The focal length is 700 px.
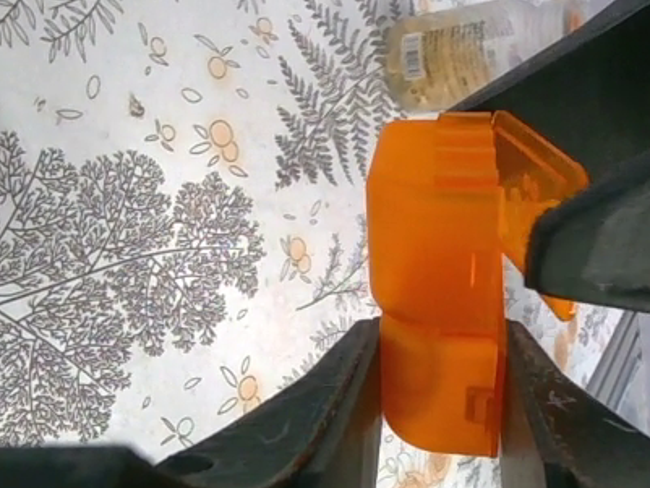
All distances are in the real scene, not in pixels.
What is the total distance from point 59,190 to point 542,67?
0.478 ft

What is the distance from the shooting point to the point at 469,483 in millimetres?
424

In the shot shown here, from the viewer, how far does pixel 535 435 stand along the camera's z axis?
0.08m

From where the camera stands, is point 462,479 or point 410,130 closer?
point 410,130

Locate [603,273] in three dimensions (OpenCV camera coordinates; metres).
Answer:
(0.042, 0.004, 0.100)

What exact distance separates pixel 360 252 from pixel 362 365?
22.6 centimetres

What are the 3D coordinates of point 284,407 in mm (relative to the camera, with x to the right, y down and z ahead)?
(-5, 22, 96)

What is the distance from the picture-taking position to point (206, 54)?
0.26 metres

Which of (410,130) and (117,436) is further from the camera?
(117,436)

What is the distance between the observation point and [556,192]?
12.3cm

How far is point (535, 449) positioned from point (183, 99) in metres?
0.20

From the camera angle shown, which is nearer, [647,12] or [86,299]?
[647,12]

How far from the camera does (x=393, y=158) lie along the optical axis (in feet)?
0.38

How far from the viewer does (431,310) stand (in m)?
0.12

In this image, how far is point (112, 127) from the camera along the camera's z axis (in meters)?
0.23

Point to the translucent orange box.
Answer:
(435, 232)

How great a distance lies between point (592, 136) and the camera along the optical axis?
0.14 meters

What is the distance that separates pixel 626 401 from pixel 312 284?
23.01 inches
